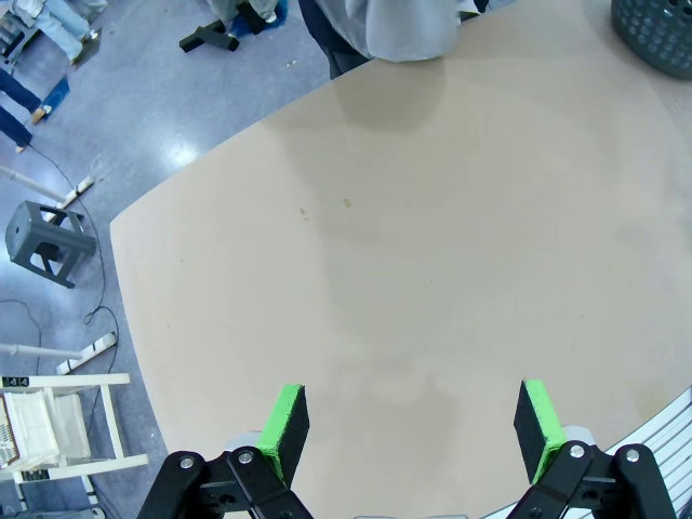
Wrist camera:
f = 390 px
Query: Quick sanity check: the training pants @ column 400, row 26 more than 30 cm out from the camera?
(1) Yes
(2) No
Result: 1
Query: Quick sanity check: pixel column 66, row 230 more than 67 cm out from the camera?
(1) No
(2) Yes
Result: 2
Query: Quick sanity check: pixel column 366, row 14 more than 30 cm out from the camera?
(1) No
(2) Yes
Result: 2
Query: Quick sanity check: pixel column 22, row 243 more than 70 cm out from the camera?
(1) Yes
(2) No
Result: 1
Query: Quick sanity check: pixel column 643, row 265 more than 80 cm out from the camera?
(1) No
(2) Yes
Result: 1
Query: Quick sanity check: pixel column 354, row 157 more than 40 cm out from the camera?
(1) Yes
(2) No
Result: 1
